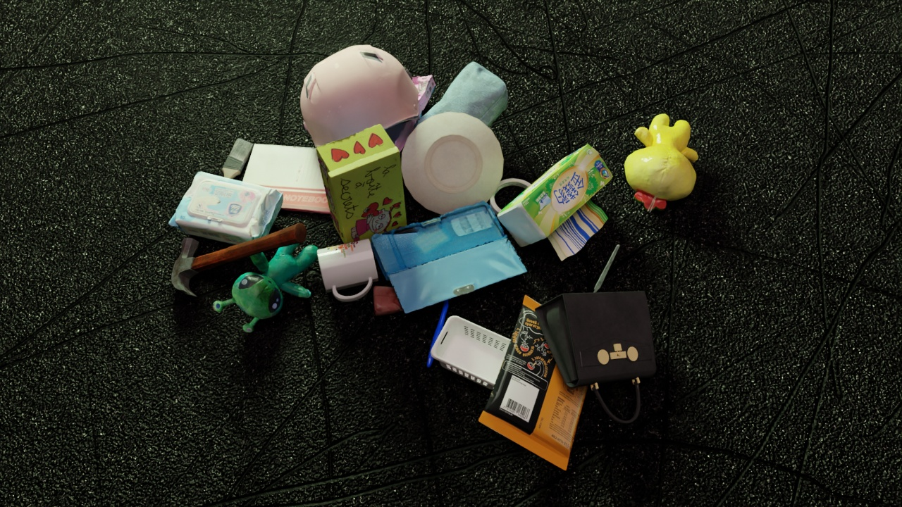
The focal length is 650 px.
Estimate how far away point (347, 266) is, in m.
1.059
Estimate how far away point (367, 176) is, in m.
1.054
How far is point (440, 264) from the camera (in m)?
1.111
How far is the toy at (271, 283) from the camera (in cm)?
109.2
